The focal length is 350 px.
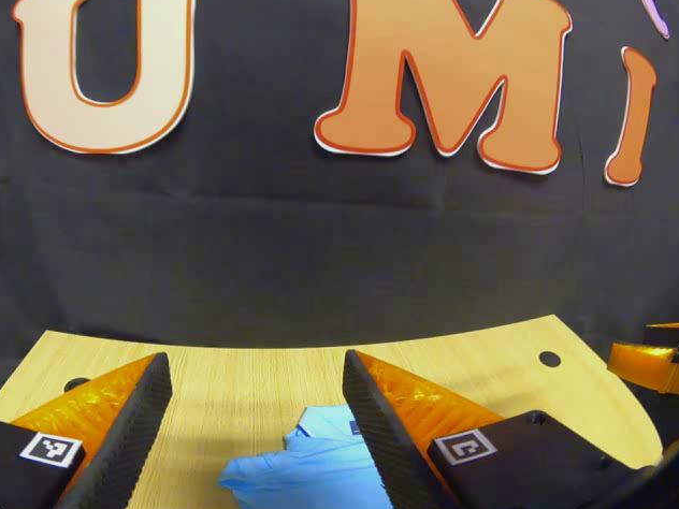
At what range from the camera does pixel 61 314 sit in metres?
0.462

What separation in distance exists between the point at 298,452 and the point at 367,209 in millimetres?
387

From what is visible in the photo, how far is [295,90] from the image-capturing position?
35.8 centimetres

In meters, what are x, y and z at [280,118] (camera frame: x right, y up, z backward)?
(-0.063, 0.183, -0.374)

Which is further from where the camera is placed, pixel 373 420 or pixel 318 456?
pixel 318 456

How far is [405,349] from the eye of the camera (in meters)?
0.623

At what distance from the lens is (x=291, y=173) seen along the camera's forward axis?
1.357ft

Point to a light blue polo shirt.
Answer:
(309, 498)

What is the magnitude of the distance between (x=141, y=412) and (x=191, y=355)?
0.521 metres

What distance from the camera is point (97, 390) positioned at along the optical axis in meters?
0.094

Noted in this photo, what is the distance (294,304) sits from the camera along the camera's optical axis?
52.9 centimetres

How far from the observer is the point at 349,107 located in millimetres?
374

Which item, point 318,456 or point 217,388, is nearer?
point 318,456

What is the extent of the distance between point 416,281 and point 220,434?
1.280 feet

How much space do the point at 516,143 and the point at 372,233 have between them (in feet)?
0.853

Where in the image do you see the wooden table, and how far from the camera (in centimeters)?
(234,391), 50.0 centimeters

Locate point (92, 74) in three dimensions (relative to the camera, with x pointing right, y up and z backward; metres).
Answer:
(-0.306, 0.268, -0.301)

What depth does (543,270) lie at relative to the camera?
1.955ft
